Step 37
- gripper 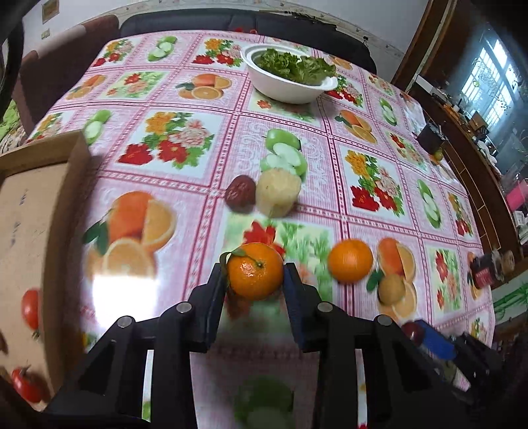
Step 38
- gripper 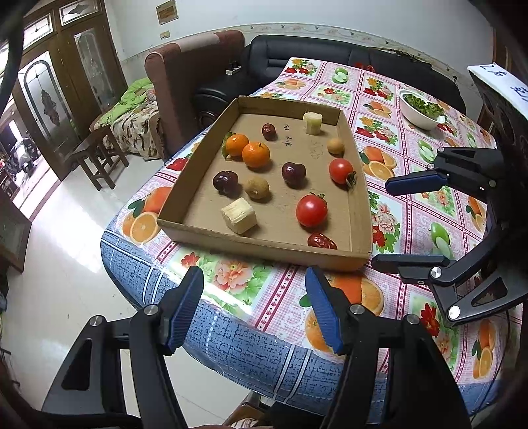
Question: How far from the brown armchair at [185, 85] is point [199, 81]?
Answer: 14.9 centimetres

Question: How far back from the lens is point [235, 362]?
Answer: 14.5 centimetres

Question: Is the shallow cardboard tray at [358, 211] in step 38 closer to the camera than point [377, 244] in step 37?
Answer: no

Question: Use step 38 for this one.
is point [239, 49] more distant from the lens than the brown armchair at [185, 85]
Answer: yes

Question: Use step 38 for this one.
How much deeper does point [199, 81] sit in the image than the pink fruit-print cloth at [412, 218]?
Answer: 99.6 centimetres

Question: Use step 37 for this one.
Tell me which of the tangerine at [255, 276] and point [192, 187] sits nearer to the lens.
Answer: the tangerine at [255, 276]

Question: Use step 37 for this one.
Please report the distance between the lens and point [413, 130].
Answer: 35.1 centimetres

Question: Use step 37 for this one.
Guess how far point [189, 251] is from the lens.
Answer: 14.3 centimetres

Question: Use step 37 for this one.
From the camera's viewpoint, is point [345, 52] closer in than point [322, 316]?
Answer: no

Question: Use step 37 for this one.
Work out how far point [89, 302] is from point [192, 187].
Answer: 13.1 centimetres

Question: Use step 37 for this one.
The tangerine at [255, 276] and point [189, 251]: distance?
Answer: 6.2 centimetres

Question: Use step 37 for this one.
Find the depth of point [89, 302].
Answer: 10.4 centimetres

